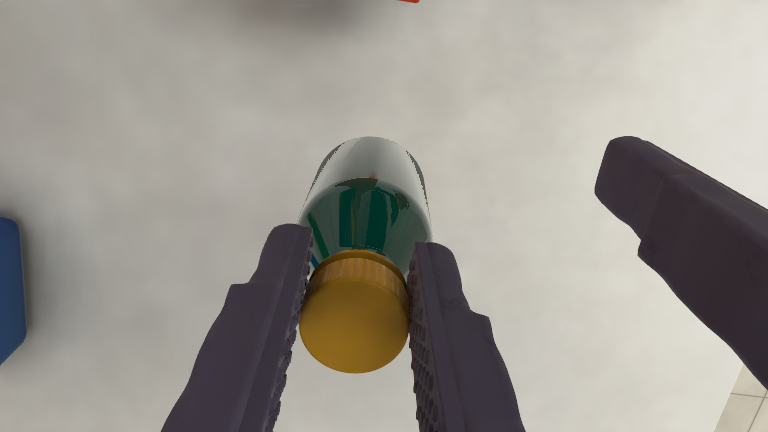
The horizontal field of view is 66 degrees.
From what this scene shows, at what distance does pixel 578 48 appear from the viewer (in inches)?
13.01

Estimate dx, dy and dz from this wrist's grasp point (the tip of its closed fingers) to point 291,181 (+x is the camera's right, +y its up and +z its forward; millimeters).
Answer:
(-48, 33, 188)

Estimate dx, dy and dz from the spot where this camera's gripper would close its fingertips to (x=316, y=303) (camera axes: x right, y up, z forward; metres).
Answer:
(-0.010, -0.009, -0.022)

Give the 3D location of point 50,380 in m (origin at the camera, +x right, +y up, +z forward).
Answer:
(-0.226, -0.111, 0.404)

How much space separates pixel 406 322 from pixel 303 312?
25 mm

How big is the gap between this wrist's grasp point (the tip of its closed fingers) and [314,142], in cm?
19.1

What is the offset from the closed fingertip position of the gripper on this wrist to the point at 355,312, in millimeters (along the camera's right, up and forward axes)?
(0, -11, -21)

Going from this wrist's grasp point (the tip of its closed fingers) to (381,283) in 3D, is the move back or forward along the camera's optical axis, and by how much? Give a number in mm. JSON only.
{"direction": "back", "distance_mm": 23}

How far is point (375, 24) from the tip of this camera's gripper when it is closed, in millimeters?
195

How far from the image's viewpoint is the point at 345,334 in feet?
0.487

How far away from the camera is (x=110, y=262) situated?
37.3 centimetres

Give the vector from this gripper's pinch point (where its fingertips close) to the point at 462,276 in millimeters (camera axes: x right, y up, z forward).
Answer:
(57, -26, 213)

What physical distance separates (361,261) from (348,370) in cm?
2.8

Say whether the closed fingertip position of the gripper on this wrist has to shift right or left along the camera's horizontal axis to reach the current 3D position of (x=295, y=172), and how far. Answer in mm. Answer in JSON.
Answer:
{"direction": "left", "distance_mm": 46}

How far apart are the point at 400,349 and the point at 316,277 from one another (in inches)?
1.11

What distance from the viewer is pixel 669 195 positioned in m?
0.115

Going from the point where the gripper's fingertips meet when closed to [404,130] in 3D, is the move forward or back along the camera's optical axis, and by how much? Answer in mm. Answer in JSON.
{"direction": "forward", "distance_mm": 178}

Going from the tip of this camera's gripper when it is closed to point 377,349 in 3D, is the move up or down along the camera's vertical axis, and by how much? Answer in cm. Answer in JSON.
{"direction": "down", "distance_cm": 2.1}

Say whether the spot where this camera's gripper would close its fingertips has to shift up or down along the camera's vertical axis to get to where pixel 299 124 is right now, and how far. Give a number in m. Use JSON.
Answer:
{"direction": "up", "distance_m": 0.065}

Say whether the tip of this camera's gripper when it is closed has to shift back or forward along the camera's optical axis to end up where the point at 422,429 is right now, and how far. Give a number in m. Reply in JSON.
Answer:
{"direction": "back", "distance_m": 0.053}
